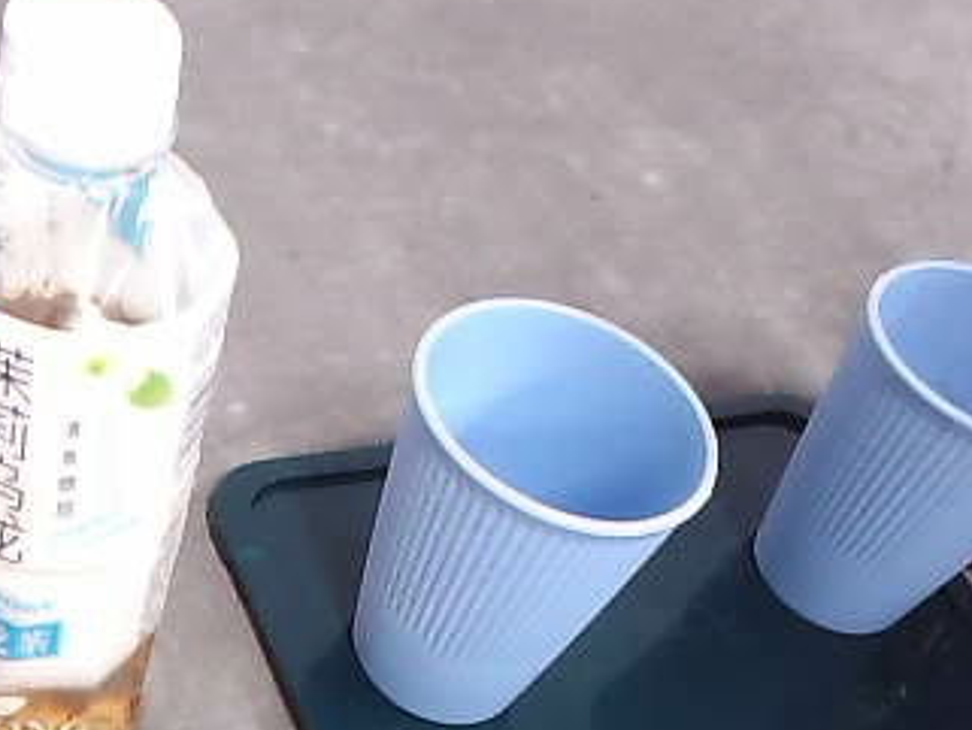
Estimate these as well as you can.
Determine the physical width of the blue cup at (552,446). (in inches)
2.8 inches
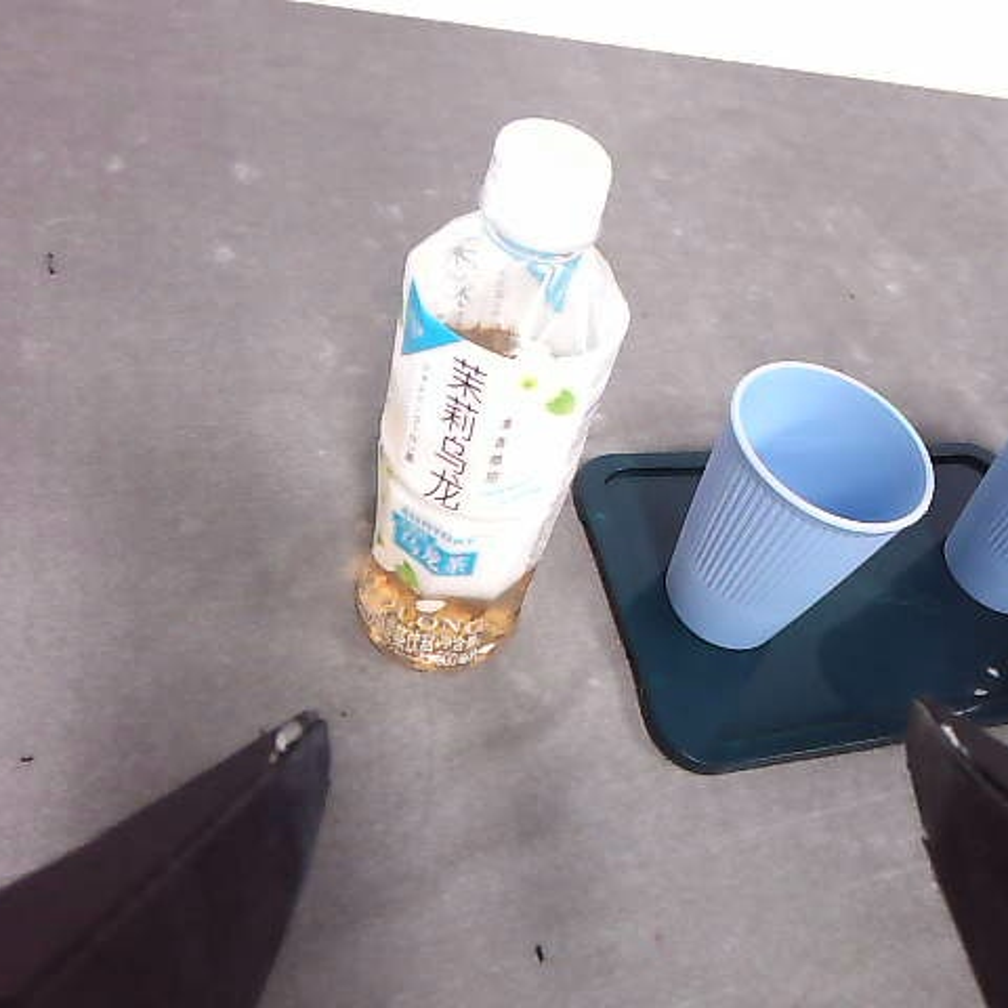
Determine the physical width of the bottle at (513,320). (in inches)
2.3 inches
